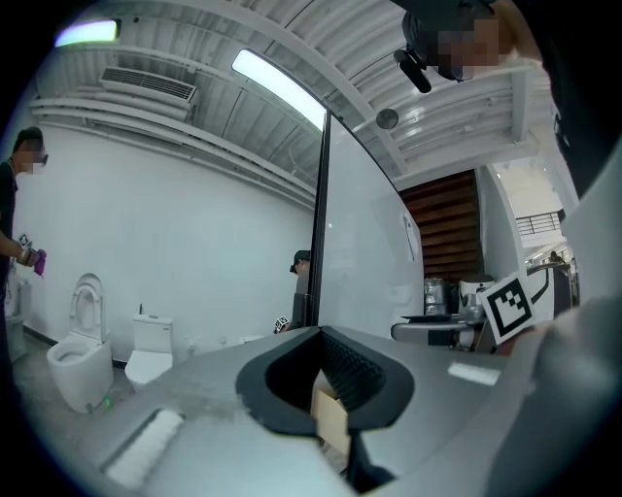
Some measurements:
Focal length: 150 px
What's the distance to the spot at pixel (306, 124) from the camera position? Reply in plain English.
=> From the lens, the spot at pixel (306, 124) is about 1.16m away.
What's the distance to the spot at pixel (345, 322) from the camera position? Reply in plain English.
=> From the lens, the spot at pixel (345, 322) is about 0.28m away.
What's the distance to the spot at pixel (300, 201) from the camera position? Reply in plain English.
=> From the lens, the spot at pixel (300, 201) is about 2.29m away.
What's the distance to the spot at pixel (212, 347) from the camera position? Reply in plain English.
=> From the lens, the spot at pixel (212, 347) is about 1.32m away.
